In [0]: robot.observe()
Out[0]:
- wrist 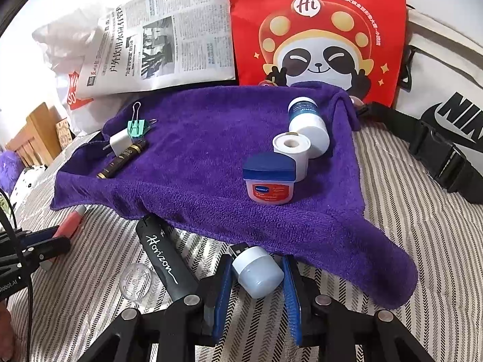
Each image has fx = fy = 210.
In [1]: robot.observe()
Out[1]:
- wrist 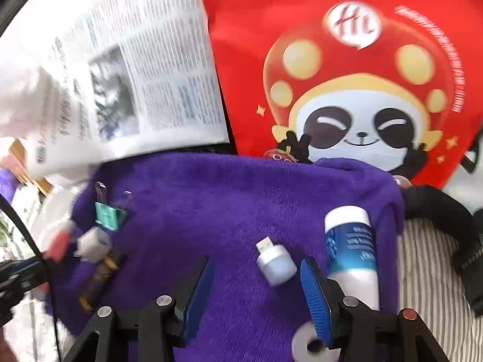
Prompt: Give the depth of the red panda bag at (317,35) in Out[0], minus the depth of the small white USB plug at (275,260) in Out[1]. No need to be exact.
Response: 43 mm

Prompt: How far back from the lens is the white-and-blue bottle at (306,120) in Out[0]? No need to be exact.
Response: ~168 mm

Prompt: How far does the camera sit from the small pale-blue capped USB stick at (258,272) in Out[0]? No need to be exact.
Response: ~104 mm

